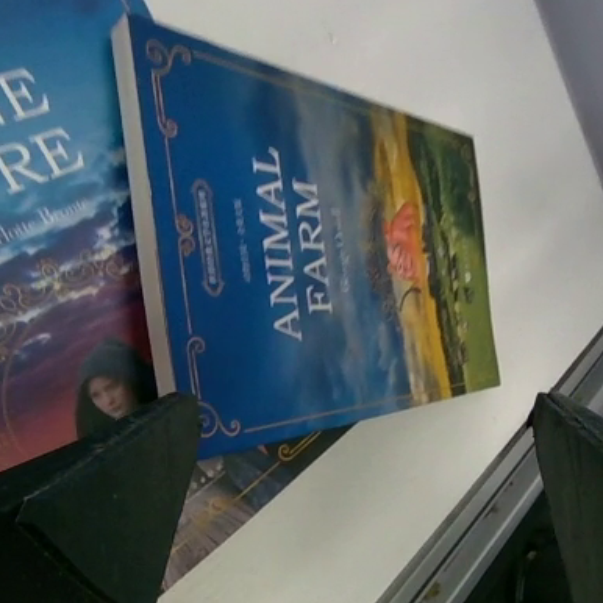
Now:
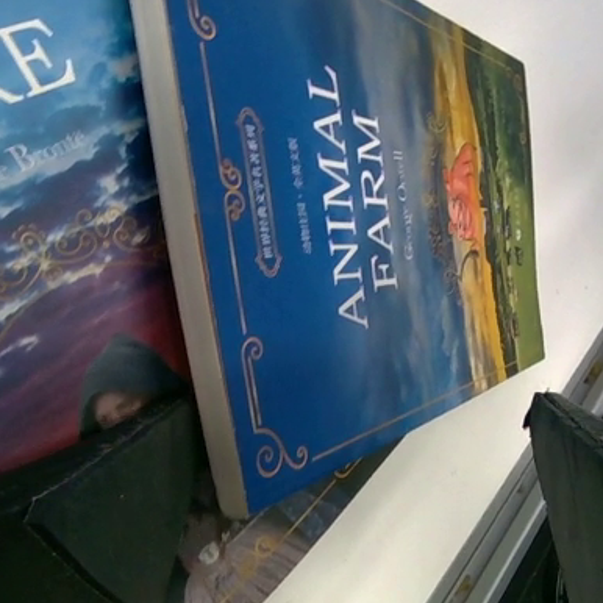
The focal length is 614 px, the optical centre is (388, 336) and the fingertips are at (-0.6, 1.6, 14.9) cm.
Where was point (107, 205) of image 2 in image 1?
[102, 247]
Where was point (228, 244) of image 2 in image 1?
[180, 272]
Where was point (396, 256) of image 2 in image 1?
[331, 288]
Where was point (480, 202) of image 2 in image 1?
[422, 249]
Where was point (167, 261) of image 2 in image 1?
[140, 285]
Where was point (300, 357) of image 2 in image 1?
[237, 355]
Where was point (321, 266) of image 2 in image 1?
[259, 291]
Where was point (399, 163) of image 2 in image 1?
[336, 217]
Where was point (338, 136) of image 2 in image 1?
[278, 198]
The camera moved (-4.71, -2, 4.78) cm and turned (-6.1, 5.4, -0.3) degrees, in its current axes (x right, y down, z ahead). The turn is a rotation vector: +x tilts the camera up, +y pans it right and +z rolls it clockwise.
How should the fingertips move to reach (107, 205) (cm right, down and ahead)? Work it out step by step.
Match in image 1: (102, 247)
Lens distortion: small
Corrected for the turn = (102, 247) rotated by (6.1, -5.4, 0.3) degrees = (21, 171)
Parallax in x = 21 − 107 = -86 px
Pixels from centre = 21 − 388 = -367 px
Depth = (focal length × move right − pixels from centre × move ahead) / parallax = (614 × (-4.71) − (-367) × 4.78) / (-86) = (-2891.94 − (-1754.26)) / (-86) = -1137.68 / (-86) = 13.2 cm
Right of the camera = (x − centre x) × depth / focal length = (107 − 388) × 13.2 / 614 = -6.0 cm
Down from the camera = (y − centre y) × depth / focal length = (205 − 336) × 13.2 / 614 = -2.8 cm
Offset = (right, down, depth) − fingertips = (-6.0, -2.8, 13.2) − (-0.6, 1.6, 14.9) = (-5.4, -4.4, -1.7) cm
Between the fingers? no
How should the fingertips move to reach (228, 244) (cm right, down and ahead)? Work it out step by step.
Match in image 1: (180, 272)
Lens distortion: small
Corrected for the turn = (180, 272) rotated by (6.1, -5.4, 0.3) degrees = (109, 200)
Parallax in x = 109 − 228 = -119 px
Pixels from centre = 109 − 388 = -279 px
Depth = (focal length × move right − pixels from centre × move ahead) / parallax = (614 × (-4.71) − (-279) × 4.78) / (-119) = (-2891.94 − (-1333.62)) / (-119) = -1558.32 / (-119) = 13.1 cm
Right of the camera = (x − centre x) × depth / focal length = (228 − 388) × 13.1 / 614 = -3.4 cm
Down from the camera = (y − centre y) × depth / focal length = (244 − 336) × 13.1 / 614 = -2.0 cm
Offset = (right, down, depth) − fingertips = (-3.4, -2.0, 13.1) − (-0.6, 1.6, 14.9) = (-2.8, -3.6, -1.8) cm
Between the fingers? no
